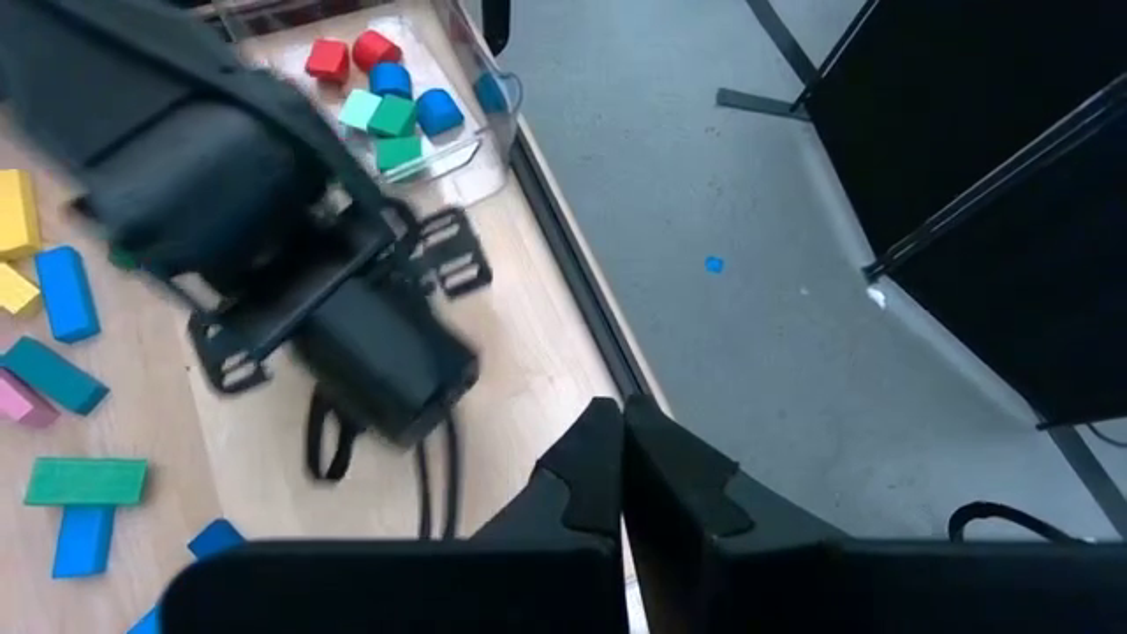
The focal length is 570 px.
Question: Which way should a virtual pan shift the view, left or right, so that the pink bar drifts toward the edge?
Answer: right

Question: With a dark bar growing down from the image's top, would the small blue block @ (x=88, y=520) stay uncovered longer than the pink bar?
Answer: yes

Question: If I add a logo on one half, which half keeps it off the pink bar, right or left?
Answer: right

